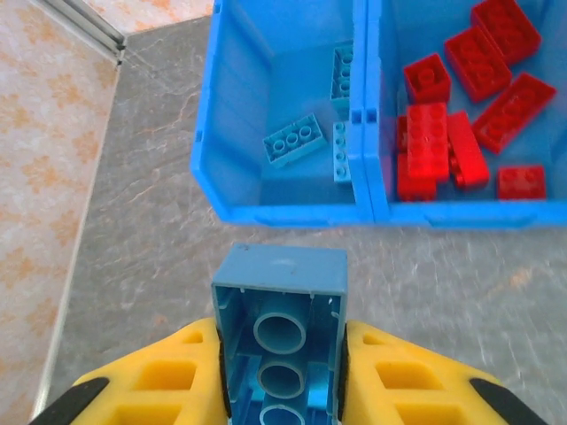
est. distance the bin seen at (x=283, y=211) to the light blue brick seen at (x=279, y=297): 10 inches
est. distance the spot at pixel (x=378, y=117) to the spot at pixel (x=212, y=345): 8 inches
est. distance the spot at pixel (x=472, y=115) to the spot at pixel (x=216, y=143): 9 inches
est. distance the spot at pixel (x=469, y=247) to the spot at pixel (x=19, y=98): 24 inches
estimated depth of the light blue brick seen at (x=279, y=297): 3 inches
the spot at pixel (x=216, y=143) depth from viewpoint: 13 inches
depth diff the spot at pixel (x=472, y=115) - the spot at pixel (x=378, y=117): 3 inches
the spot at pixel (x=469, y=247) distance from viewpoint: 12 inches
